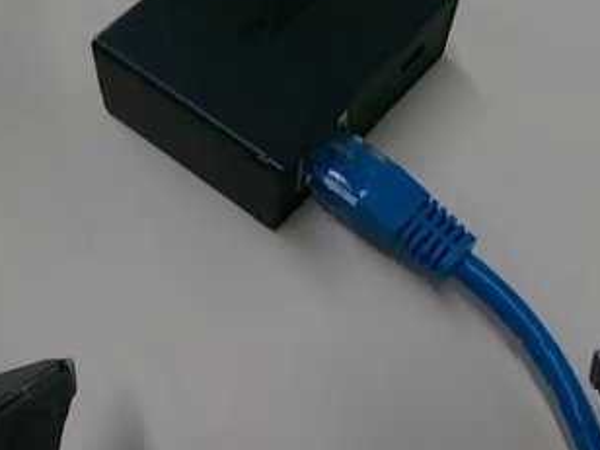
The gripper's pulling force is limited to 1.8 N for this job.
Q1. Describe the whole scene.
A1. A black box sits at the top of the view on a pale grey surface, with a blue cable connected to its side. The cable curves down toward the lower right corner. Dark gripper parts show at the lower left and right edges.

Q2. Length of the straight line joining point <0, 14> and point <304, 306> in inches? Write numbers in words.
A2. four inches

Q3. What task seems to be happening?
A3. The robot seems to be plugging a cable into a box or unplugging it.

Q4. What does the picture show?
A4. A blue network-style cable is plugged into a small black box on a pale, plain surface.

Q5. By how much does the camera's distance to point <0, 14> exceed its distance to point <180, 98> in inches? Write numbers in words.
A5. one inch

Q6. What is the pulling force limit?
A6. 1.8 N

